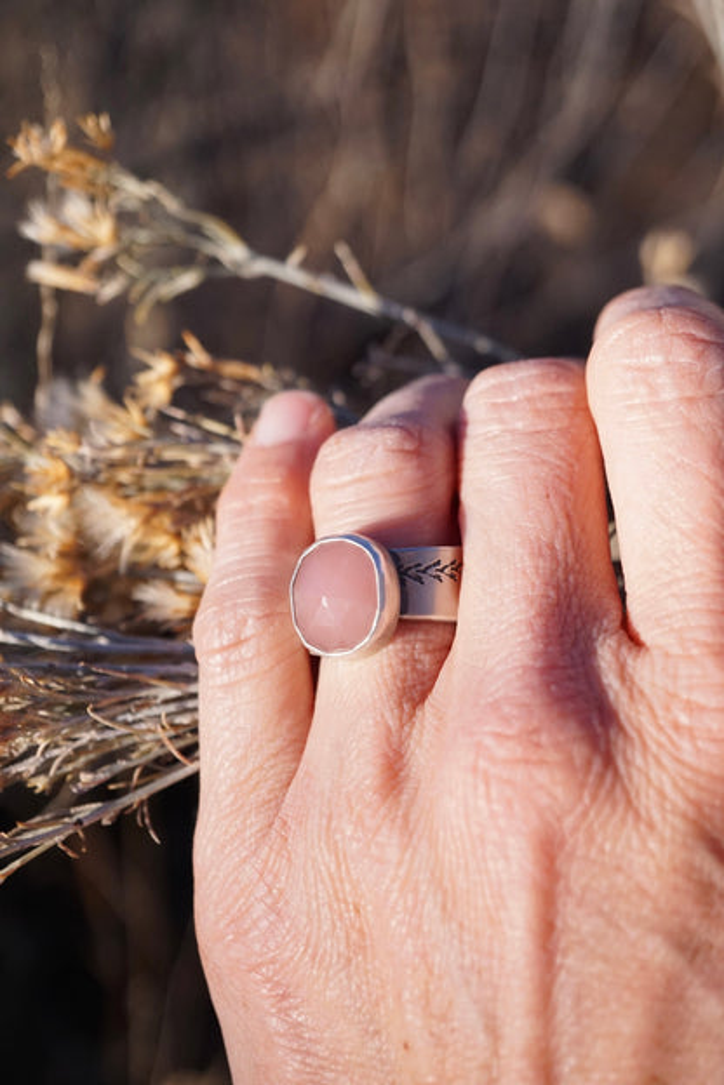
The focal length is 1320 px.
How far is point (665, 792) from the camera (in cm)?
14.0
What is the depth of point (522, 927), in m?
0.138
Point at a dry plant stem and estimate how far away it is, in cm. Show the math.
Location: (160, 225)
Endpoints: (11, 173), (512, 357)
Size in pixels = √((512 - 11)² + (357 - 173)²) = 534 px
Physical size ≈ 7.9 cm
Depth = focal length · physical size / size in pixels = 1320 · 7.9 / 534 = 19.5 cm
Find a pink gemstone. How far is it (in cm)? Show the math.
Location: (336, 597)
Endpoints: (333, 651), (340, 539)
Size in pixels = √((340 - 333)² + (651 - 539)²) = 112 px
Physical size ≈ 1.3 cm
Depth = focal length · physical size / size in pixels = 1320 · 1.3 / 112 = 15.3 cm
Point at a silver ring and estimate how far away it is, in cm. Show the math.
Location: (369, 592)
Endpoints: (291, 607), (462, 571)
Size in pixels = √((462 - 291)² + (607 - 571)²) = 175 px
Physical size ≈ 2.0 cm
Depth = focal length · physical size / size in pixels = 1320 · 2.0 / 175 = 15.1 cm
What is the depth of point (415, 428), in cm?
16.5
